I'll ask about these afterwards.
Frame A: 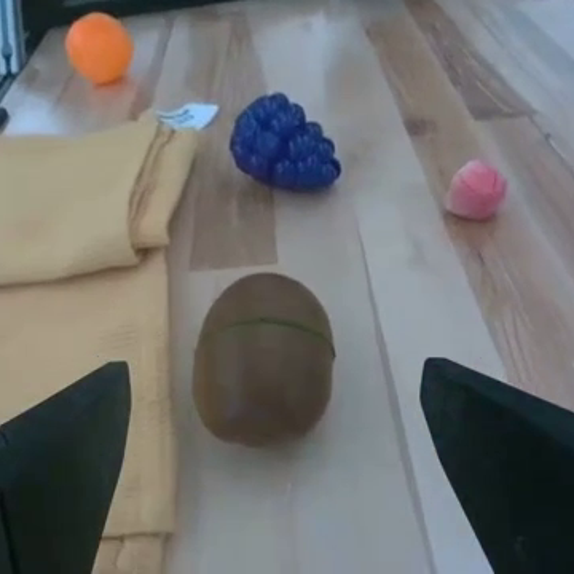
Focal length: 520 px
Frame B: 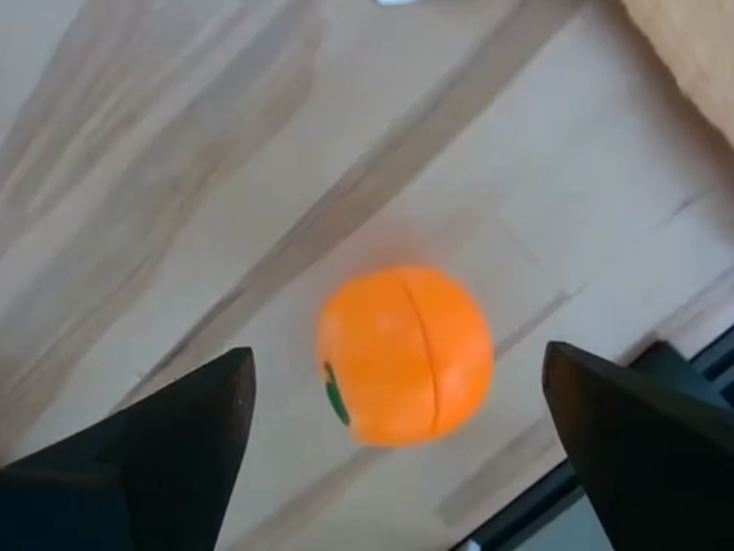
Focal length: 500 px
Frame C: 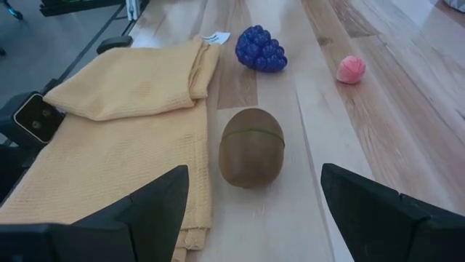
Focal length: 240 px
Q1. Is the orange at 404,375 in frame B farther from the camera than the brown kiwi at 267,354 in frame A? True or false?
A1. false

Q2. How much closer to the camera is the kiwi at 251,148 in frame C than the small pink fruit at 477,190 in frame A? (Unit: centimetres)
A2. 8.3cm

